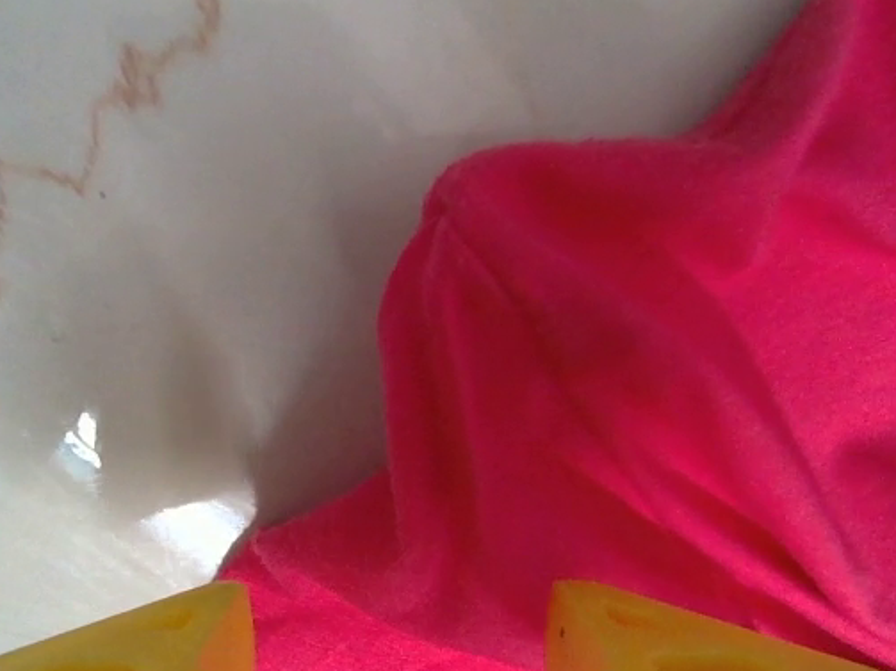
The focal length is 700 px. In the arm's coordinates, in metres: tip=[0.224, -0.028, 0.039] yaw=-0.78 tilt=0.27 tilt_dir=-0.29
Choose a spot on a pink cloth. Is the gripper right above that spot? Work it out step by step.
Pink cloth: pixel (668, 355)
Spot straight below the gripper: (377, 556)
Gap right in the picture ≈ 0.045 m
Gap up in the picture ≈ 0.029 m
Picture right, in the arm's axes = (cos(yaw), sin(yaw)) = (cos(-0.78), sin(-0.78)) = (0.711, -0.703)
Picture up, in the arm's axes = (-sin(yaw), cos(yaw)) = (0.703, 0.711)
Move = gap right × picture right + gap up × picture up = 0.045 × (0.711, -0.703) + 0.029 × (0.703, 0.711) = (0.052, -0.011) m
Goal = tip + move = (0.224, -0.028) + (0.052, -0.011) = (0.276, -0.039) m
Distance to move = √(0.052² + (-0.011)²) = 0.053 m
Lined up (within 0.02 m)? 0.053 ≥ 0.02, so no
